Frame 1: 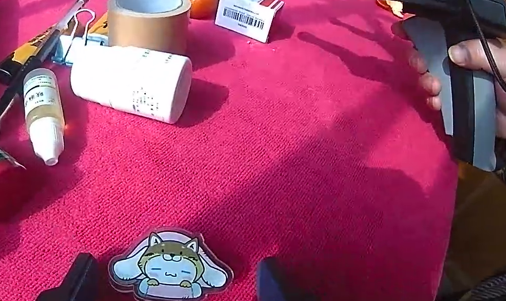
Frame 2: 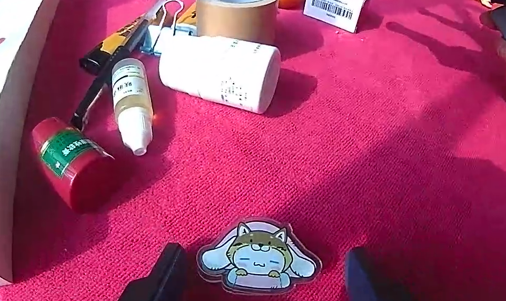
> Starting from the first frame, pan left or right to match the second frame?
Left
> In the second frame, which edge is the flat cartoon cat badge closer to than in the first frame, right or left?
Right
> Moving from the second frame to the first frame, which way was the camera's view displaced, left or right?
Right
